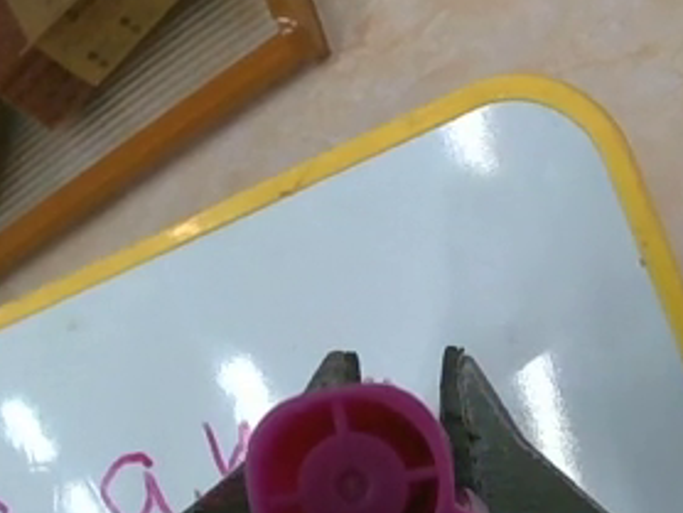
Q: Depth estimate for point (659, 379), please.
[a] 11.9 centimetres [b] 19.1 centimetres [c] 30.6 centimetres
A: b
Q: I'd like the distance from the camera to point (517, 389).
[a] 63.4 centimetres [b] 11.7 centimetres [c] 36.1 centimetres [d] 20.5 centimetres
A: d
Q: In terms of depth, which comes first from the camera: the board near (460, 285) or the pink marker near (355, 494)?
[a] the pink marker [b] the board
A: a
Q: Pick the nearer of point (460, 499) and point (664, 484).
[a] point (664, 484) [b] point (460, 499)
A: b
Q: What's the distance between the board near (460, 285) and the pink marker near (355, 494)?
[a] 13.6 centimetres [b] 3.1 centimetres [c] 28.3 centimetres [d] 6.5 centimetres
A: a
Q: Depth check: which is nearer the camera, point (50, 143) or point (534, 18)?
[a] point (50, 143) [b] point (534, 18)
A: b
